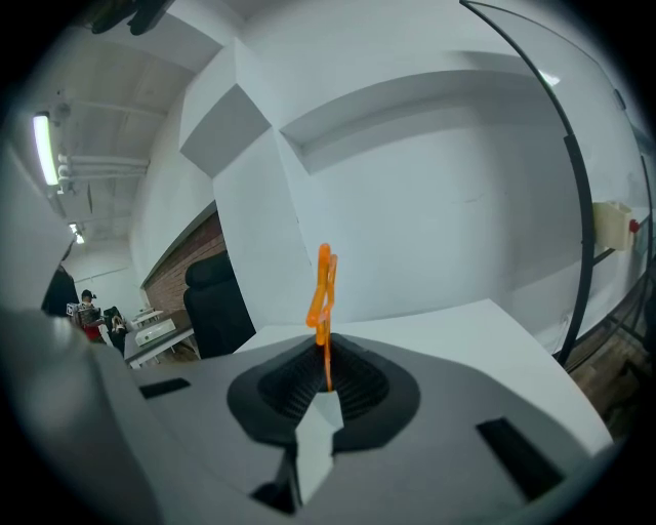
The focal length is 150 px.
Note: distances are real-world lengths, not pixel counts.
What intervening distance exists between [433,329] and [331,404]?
0.908ft

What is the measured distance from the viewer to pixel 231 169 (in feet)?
1.72

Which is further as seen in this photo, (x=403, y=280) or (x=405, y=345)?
(x=403, y=280)

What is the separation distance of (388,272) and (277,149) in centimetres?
60.0

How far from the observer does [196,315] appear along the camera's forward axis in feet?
2.35

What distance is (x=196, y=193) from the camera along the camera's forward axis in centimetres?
72.3

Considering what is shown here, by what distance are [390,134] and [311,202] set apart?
401 mm

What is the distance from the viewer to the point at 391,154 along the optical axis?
1.583ft

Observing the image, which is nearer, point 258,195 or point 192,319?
point 258,195

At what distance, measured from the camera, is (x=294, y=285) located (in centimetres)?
52.0

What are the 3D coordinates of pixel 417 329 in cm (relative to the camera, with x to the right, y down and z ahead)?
(22.2, 17.0, 33.3)

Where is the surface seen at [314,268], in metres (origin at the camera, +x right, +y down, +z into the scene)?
(-0.043, 0.023, 0.492)

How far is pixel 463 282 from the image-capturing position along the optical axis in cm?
48.4

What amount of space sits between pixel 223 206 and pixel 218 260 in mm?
327

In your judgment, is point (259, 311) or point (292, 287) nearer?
point (292, 287)

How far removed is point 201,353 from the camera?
685 millimetres

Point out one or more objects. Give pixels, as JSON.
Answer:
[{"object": "star stick", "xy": [325, 293]}]

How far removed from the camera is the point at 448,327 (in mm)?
295
